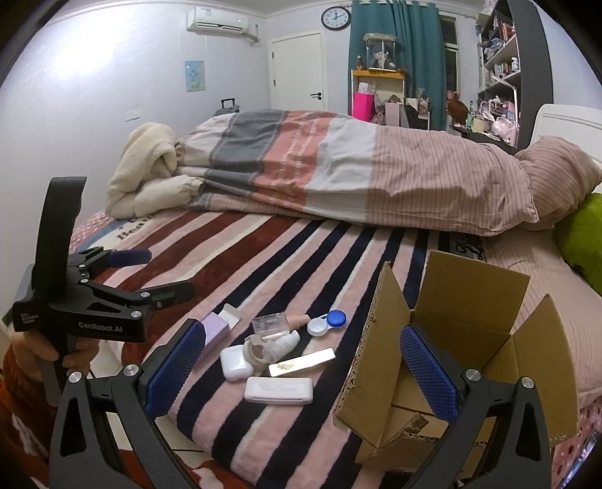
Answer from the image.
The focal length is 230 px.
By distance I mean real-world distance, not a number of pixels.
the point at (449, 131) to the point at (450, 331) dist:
2.88 m
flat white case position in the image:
(279, 389)
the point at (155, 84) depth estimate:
1.52 m
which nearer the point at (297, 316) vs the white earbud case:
the white earbud case
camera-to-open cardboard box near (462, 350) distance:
0.22 m
